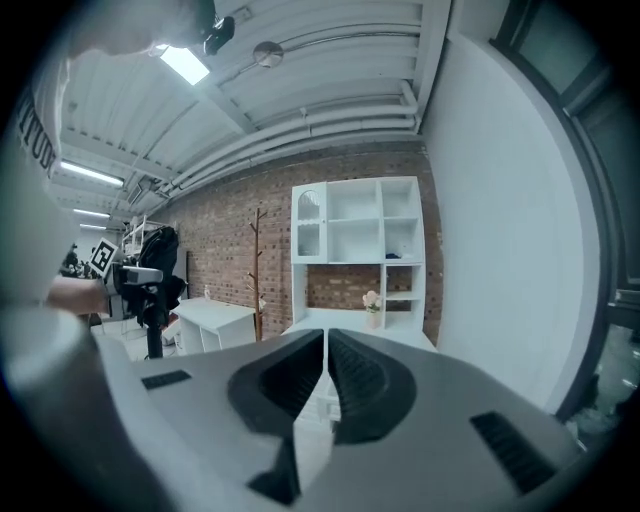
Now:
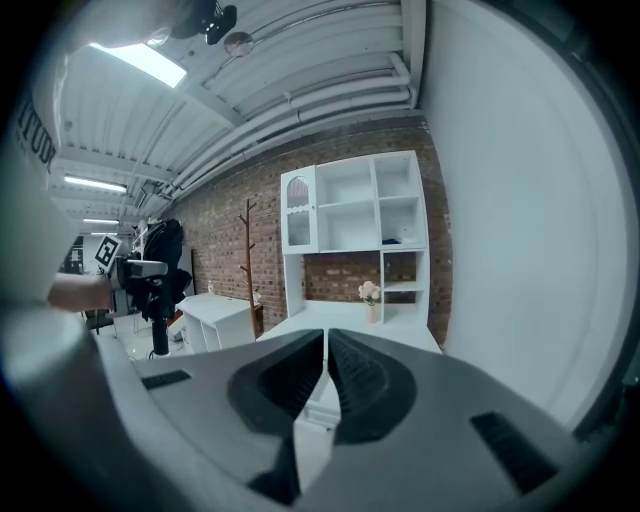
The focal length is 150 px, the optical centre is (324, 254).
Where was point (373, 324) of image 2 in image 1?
[374, 329]
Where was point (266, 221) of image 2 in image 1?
[270, 229]
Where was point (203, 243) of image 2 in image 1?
[200, 246]
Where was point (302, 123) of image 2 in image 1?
[312, 138]
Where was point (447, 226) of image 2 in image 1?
[439, 243]
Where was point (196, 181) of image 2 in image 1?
[197, 182]
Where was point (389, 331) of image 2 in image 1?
[389, 334]
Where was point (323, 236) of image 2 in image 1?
[330, 248]
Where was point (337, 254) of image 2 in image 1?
[340, 265]
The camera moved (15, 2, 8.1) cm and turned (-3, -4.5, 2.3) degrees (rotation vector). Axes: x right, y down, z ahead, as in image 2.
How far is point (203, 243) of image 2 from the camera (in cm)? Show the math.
In image 1: (200, 246)
Lens distortion: too large to triangulate
Depth: about 200.1 cm
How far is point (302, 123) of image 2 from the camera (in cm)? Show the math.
In image 1: (312, 138)
Lens distortion: too large to triangulate
Depth: about 121.0 cm
